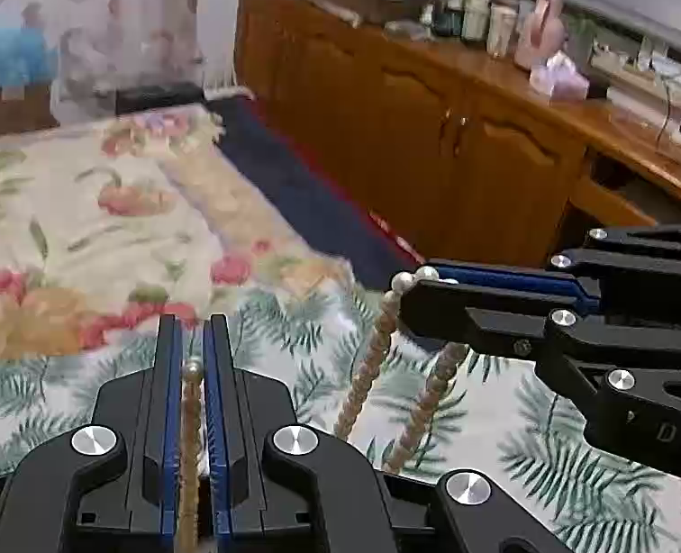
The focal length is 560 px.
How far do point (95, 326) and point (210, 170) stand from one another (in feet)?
1.812

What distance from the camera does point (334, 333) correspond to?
0.830 m

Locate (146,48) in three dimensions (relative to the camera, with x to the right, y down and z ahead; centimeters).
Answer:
(-71.8, -87.0, 188.7)

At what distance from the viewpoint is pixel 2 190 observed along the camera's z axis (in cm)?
95.5

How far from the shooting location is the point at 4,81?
4.887 ft

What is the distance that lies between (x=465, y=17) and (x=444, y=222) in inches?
28.03

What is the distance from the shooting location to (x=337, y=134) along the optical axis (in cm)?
188.2

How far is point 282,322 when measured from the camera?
0.769m

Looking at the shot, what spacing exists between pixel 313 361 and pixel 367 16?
4.310 ft

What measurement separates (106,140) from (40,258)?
45.6cm

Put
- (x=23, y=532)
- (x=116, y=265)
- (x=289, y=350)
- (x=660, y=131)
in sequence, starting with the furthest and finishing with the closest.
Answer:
1. (x=660, y=131)
2. (x=116, y=265)
3. (x=289, y=350)
4. (x=23, y=532)

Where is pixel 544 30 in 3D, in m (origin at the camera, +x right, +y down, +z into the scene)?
(0.637, -0.674, 1.439)

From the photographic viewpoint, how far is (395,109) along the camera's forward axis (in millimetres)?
1648

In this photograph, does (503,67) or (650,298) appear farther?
(503,67)

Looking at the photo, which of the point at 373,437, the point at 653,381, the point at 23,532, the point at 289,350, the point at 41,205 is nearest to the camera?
the point at 23,532

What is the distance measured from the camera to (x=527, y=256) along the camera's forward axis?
56.94 inches

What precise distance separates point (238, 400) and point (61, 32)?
204.1cm

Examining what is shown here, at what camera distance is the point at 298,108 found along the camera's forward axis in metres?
1.996

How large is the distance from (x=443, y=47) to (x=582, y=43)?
44.9cm

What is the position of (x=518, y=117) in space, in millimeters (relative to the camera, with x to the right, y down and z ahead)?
(481, -388, 1359)

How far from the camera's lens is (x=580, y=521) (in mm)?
354

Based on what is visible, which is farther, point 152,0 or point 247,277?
point 152,0

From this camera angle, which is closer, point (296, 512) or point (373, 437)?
point (296, 512)
